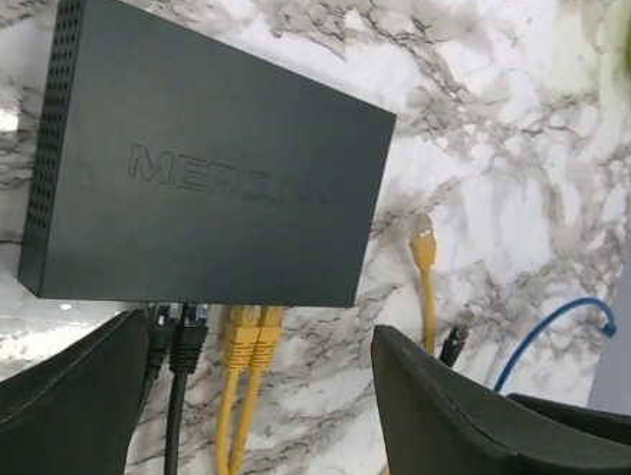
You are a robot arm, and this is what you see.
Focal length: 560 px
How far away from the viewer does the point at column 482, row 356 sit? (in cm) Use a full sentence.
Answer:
The image puts the point at column 482, row 356 at a depth of 45.2 cm.
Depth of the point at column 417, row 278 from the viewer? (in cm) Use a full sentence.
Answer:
The camera's distance to the point at column 417, row 278 comes out to 36.8 cm.
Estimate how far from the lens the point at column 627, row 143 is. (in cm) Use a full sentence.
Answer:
The point at column 627, row 143 lies at roughly 56.6 cm from the camera.
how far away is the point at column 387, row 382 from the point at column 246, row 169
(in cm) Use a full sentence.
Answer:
A straight line from the point at column 246, row 169 to the point at column 387, row 382 would be 12.3 cm long.
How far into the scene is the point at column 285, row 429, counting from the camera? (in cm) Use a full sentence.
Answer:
The estimated depth of the point at column 285, row 429 from the camera is 30.9 cm.
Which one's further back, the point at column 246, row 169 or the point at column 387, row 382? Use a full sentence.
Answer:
Checking the point at column 246, row 169 against the point at column 387, row 382, the farther from the camera turns out to be the point at column 246, row 169.
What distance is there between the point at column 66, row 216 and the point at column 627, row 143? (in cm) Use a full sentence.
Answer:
Measured in 3D, the distance from the point at column 66, row 216 to the point at column 627, row 143 is 55.1 cm.
